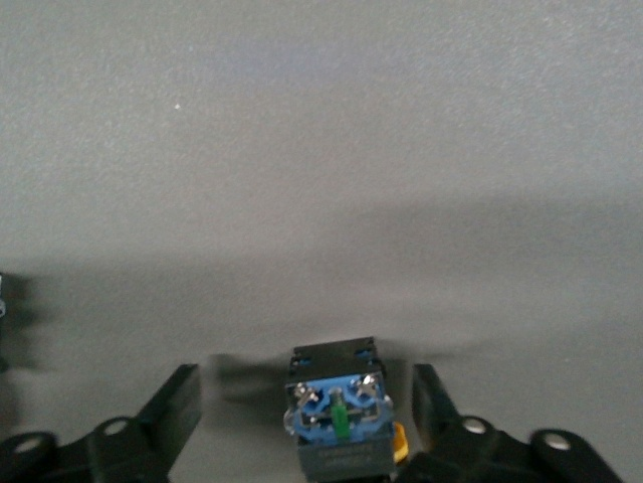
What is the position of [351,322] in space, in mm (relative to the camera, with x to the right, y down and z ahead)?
(11, 32, 157)

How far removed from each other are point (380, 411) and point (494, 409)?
0.06m

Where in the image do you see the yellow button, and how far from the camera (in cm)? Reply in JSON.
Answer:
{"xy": [400, 443], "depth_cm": 14.9}

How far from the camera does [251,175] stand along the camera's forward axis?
14.7 centimetres

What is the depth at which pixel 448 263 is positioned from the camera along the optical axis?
15.1 centimetres

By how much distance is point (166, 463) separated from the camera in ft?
0.40

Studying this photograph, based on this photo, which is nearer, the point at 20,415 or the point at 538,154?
the point at 538,154

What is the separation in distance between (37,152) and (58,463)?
0.11m

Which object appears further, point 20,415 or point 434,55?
point 20,415

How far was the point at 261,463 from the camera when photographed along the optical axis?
169mm

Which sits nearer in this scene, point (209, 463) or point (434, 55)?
point (434, 55)

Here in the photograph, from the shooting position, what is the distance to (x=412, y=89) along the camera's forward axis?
14.0cm

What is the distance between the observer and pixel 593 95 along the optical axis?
0.14 m

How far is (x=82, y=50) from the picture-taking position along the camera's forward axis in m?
0.14

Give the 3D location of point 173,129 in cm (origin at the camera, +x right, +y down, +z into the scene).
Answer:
(-5.6, -4.2, 14.4)

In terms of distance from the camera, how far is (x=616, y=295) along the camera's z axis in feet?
0.50

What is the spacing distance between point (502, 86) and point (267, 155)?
0.09 metres

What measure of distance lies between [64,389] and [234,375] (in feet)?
0.24
